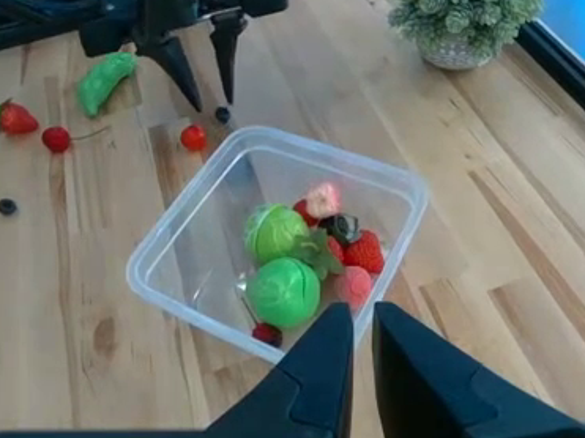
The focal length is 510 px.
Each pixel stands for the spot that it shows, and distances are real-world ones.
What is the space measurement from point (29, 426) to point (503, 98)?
519mm

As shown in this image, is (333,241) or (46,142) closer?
(333,241)

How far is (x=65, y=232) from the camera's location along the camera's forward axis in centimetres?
47.6

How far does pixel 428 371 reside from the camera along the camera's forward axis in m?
0.072

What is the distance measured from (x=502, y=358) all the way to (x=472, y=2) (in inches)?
12.35

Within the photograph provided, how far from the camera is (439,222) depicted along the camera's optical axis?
1.446ft

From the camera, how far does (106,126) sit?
1.856 feet

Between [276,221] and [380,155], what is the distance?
150 millimetres

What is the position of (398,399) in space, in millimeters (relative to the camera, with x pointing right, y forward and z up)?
(17, 82, -30)

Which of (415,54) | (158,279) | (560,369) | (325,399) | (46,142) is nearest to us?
(325,399)

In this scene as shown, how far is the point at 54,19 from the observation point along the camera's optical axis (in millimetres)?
682

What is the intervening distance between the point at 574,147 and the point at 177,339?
40.0 centimetres

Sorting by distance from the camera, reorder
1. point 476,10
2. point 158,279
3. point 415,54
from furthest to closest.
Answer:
point 415,54, point 476,10, point 158,279

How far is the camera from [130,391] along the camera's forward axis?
1.231 ft

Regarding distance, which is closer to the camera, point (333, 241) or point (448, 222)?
point (333, 241)

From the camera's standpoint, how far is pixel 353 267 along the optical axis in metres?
0.394

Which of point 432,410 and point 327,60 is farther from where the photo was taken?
point 327,60

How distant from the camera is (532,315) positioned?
0.378 metres

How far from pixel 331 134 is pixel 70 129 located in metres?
0.285

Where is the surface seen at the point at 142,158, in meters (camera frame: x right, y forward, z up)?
(-0.151, 0.528, 0.061)

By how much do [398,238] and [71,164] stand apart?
34.2cm

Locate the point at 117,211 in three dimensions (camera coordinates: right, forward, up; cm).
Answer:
(-16.3, 48.6, 0.6)

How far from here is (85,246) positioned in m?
0.464
